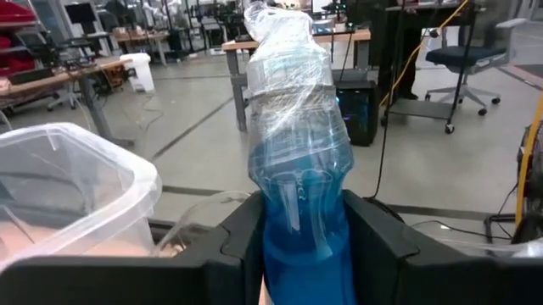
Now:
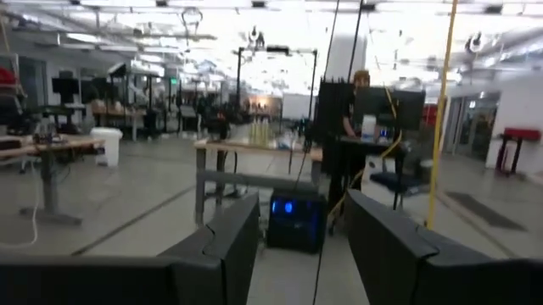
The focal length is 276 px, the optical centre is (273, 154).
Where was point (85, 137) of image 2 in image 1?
[112, 58]
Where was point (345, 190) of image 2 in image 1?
[396, 75]
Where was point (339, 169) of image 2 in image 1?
[389, 51]
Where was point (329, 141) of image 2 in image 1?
[377, 15]
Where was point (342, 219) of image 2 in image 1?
[396, 107]
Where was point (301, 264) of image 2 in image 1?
[354, 157]
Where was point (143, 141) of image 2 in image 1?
[173, 64]
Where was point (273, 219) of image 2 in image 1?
hidden
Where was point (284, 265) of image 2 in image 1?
hidden
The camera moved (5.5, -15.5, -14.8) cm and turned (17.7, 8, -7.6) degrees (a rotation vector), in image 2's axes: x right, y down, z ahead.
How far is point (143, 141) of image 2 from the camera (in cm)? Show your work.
Match in image 1: (173, 64)
Lens distortion: small
Without the rotation = (173, 64) rotated by (-17.7, -8, 7.6) degrees = (142, 135)
Shift in y = 135 − 141 = -6 px, too small to triangulate
Depth ≈ 624.7 cm
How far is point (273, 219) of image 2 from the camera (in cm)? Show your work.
Match in image 1: hidden, so can't triangulate
Depth ≈ 240.2 cm
